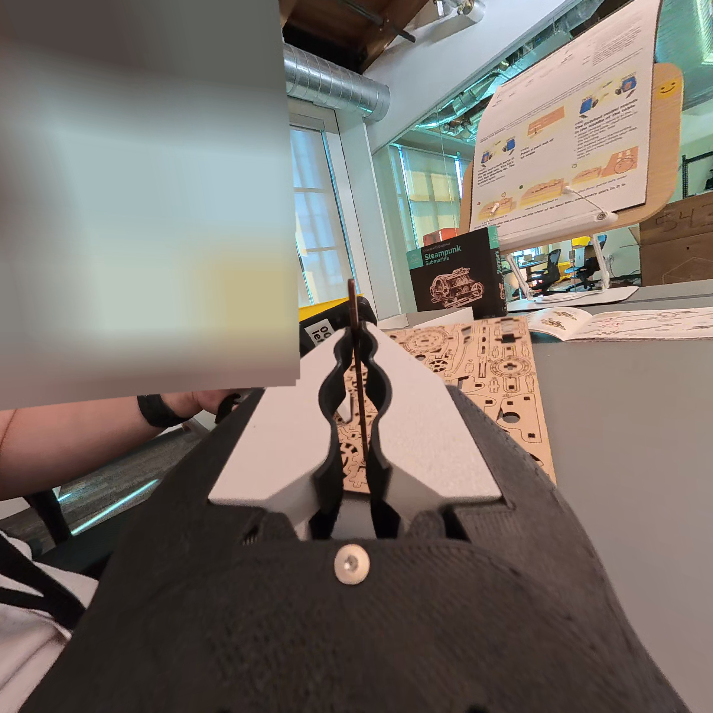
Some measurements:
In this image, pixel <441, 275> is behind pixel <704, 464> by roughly fifty centimetres.
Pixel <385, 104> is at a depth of three hundred seventeen centimetres.
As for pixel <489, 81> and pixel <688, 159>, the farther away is pixel <688, 159>.
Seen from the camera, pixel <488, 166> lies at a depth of sixty-three centimetres.
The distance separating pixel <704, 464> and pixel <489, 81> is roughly four hundred thirty-three centimetres.
